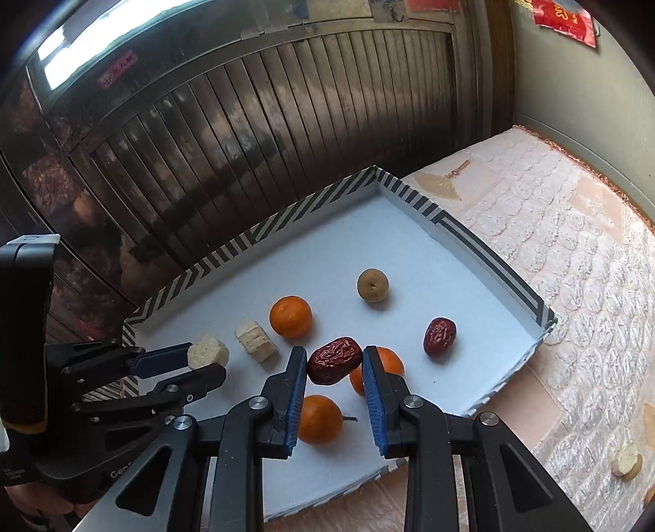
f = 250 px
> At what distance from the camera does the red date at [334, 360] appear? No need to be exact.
The red date at [334, 360] is at a depth of 11 centimetres.
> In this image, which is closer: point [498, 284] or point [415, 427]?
Weighing point [498, 284] against point [415, 427] for camera distance, the nearer is point [415, 427].
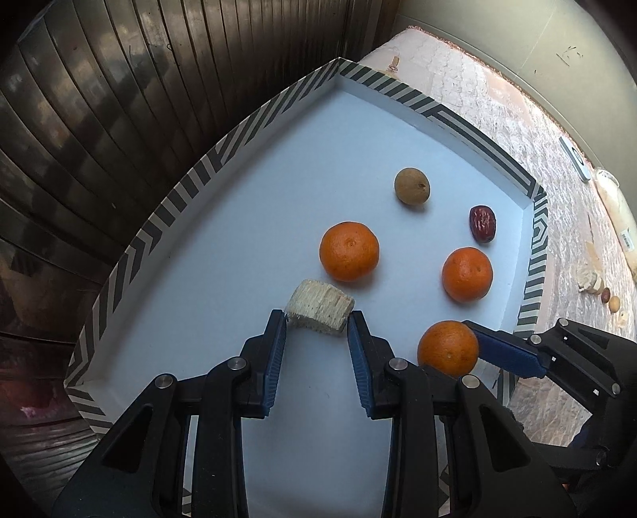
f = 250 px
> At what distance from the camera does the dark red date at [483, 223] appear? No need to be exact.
The dark red date at [483, 223] is at a depth of 14 centimetres.
